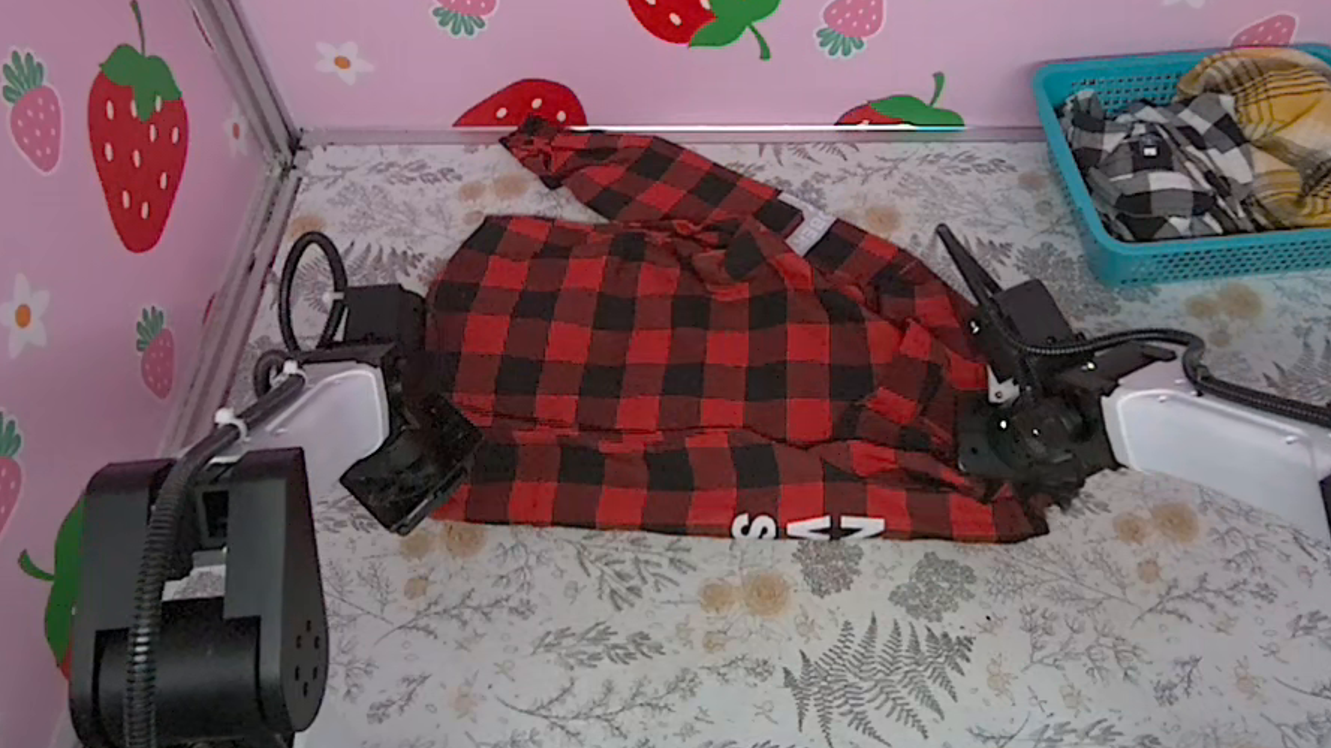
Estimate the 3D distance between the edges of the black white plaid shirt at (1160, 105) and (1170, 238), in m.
0.163
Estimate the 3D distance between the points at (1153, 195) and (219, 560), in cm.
86.0
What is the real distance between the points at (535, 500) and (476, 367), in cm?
15.3
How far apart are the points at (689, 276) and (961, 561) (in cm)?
37.0
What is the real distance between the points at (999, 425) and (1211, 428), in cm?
23.0
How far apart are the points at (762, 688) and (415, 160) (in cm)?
68.6
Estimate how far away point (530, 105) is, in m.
1.249
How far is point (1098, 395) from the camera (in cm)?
68.0
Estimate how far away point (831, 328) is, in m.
1.044
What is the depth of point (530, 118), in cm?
125.0
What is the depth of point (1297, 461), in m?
0.543
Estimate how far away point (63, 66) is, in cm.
85.0
